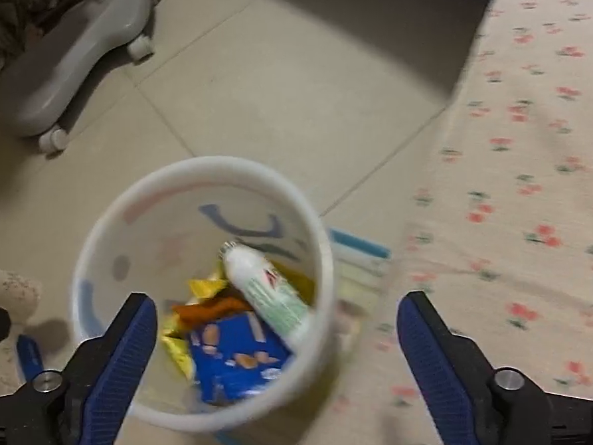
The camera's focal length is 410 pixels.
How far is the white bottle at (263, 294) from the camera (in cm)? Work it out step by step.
Actual size: about 3.4 cm
Edge pixels: (252, 305), (283, 277)
Size in pixels = sqrt((283 - 252)^2 + (305 - 277)^2) = 42 px
Distance = focal length * actual size / size in pixels = 410 * 3.4 / 42 = 33.2 cm
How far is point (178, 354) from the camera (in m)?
0.335
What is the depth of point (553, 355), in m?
0.151
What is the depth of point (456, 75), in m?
0.653
